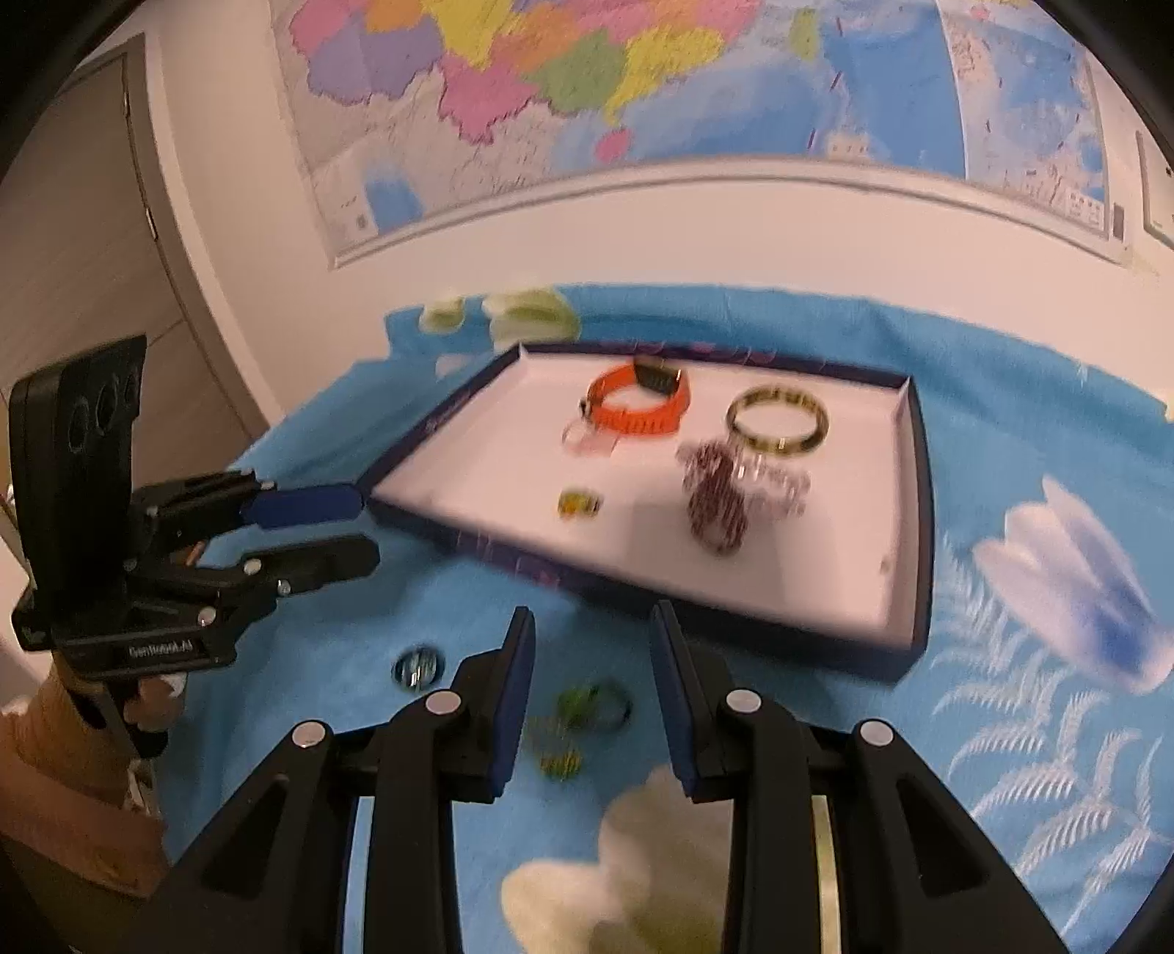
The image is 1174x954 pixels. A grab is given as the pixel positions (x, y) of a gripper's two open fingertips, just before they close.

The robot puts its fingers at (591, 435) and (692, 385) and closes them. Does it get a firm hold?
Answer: Yes

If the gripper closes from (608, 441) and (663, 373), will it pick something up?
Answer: No

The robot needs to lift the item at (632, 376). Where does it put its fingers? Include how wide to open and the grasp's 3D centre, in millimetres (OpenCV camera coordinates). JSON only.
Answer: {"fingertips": [[569, 415], [704, 393]], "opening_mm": 90, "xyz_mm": [30, -68, 286]}

